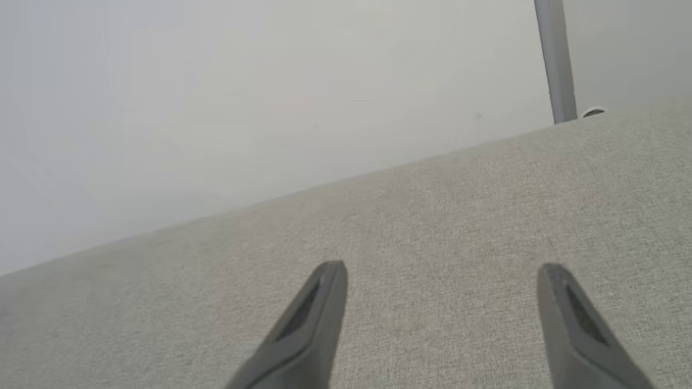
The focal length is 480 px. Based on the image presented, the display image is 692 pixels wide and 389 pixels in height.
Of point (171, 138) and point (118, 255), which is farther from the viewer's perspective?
point (171, 138)

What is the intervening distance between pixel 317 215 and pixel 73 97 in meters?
0.496

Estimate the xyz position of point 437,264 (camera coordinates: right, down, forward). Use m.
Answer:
(0.058, 0.044, 0.302)

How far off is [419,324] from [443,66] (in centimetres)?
46.0

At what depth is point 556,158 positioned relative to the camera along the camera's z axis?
374 millimetres

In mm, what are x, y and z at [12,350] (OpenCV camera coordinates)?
(-266, 126, 424)

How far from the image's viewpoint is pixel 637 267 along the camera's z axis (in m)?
0.237

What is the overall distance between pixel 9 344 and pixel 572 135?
0.509 meters

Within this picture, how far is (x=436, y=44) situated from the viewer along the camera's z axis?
62.9 centimetres

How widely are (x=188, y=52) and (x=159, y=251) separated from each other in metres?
0.311

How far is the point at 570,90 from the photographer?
0.677m

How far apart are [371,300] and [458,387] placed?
89 millimetres

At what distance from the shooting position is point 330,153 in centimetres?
73.3

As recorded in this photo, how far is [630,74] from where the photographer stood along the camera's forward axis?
25.81 inches

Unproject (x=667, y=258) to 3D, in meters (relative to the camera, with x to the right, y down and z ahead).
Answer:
(0.174, 0.034, 0.235)

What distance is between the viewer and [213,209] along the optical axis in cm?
81.1

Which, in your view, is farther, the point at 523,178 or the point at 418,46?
the point at 418,46

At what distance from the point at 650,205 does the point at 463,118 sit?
413 millimetres

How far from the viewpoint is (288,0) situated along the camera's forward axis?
0.636m

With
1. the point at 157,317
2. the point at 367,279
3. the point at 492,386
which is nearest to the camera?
the point at 492,386

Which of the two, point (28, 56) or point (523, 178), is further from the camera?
point (28, 56)

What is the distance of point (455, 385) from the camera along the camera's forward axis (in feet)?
0.725

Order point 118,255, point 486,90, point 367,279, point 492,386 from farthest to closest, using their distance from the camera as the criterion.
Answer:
point 486,90 → point 118,255 → point 367,279 → point 492,386
